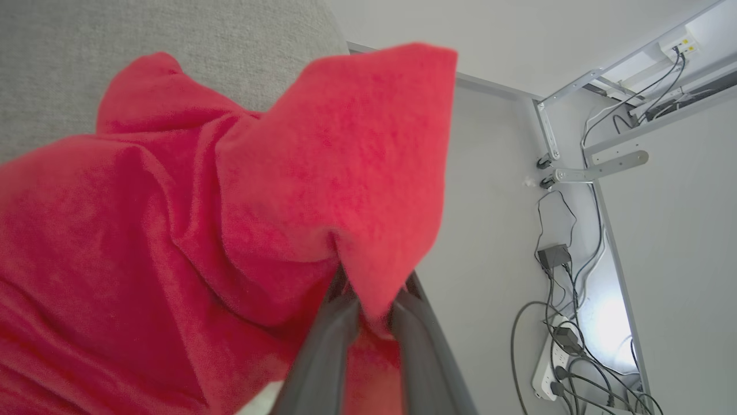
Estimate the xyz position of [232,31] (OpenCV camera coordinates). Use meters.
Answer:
(-0.105, -0.140, 0.219)

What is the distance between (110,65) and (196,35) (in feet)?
0.208

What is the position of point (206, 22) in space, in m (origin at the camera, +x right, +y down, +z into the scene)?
(-0.121, -0.142, 0.211)

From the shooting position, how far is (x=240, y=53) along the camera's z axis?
0.214m

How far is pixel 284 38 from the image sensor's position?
0.240 m

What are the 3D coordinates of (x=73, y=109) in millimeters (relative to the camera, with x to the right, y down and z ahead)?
(-157, -54, 145)

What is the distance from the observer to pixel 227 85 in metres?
0.198

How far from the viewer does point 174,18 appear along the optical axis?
0.645 feet

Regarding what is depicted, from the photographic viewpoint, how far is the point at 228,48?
0.692 feet

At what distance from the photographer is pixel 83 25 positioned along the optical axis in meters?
0.162

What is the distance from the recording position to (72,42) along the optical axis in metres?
0.156

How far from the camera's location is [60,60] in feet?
0.489

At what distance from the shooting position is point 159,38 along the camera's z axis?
18.5 centimetres
